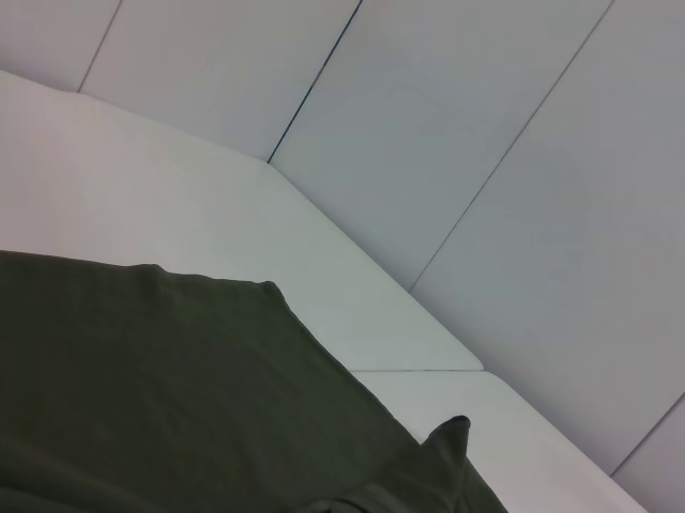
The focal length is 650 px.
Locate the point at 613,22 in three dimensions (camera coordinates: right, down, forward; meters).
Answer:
(0.386, -0.332, 0.916)

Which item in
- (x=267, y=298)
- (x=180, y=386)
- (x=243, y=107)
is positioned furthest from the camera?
(x=243, y=107)

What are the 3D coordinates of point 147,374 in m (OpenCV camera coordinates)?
(-0.132, 0.080, 0.458)

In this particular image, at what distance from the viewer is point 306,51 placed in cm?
115.3

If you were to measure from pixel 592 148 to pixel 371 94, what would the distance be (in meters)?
0.391

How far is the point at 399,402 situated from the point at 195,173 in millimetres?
467

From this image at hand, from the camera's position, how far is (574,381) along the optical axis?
0.896 m

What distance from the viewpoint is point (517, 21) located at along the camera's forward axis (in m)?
0.997

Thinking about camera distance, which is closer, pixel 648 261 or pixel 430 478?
pixel 430 478

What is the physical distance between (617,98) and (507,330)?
1.169 ft

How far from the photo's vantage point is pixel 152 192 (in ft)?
2.544

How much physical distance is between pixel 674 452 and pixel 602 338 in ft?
0.534

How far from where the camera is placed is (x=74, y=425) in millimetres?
381

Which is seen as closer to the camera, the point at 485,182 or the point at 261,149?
the point at 485,182

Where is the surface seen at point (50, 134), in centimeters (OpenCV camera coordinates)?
(-32.7, -14.6, 75.6)

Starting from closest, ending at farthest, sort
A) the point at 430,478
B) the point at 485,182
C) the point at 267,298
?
the point at 430,478 → the point at 267,298 → the point at 485,182

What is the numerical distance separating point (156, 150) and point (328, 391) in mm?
499

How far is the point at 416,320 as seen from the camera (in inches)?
36.79

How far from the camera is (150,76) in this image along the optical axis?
994 mm

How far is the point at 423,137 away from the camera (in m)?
1.073

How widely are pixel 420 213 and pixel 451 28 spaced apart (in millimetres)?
302

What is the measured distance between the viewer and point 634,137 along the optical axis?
34.82 inches

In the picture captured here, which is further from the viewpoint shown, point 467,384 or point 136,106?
point 136,106
